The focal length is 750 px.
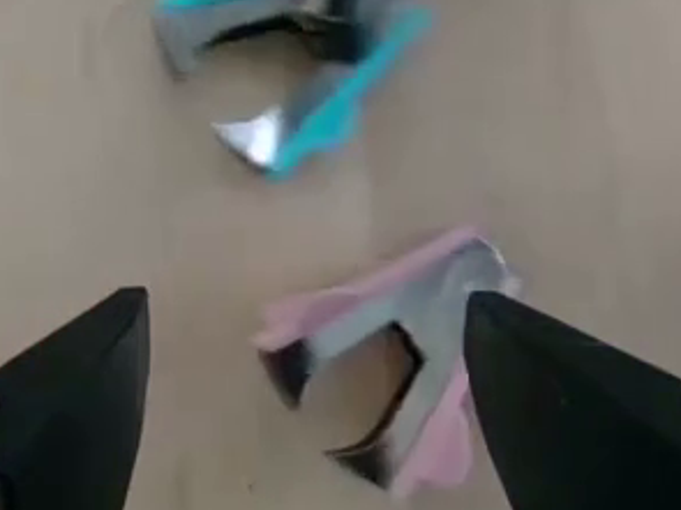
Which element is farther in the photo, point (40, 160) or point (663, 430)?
point (40, 160)

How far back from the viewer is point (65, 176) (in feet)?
0.52

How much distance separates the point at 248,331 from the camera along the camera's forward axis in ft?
0.54

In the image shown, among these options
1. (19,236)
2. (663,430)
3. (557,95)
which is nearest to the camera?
(663,430)

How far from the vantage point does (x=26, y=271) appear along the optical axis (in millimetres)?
156

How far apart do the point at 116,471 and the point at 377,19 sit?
104mm

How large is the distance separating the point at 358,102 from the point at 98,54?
0.06 meters

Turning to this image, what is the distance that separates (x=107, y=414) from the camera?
8.2cm

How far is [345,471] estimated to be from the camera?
16.8cm

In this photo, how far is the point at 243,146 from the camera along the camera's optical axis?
0.16m

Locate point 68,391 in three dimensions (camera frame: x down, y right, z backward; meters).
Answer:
(0.013, -0.026, -0.070)

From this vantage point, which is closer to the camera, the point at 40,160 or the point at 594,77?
the point at 40,160

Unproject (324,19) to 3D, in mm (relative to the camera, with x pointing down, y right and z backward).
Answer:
(-46, -3, -145)

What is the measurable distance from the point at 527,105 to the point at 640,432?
0.379 ft

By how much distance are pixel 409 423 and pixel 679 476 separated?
0.344 ft

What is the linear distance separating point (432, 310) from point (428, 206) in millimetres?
23

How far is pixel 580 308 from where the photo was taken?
0.18 m

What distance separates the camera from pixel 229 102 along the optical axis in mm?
164

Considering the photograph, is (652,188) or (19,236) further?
(652,188)

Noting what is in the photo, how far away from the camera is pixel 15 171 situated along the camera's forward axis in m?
0.16

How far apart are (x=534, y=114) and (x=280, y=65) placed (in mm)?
59

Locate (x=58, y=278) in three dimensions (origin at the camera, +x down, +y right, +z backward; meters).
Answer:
(0.005, -0.061, -0.157)

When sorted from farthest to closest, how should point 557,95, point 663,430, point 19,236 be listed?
point 557,95 → point 19,236 → point 663,430
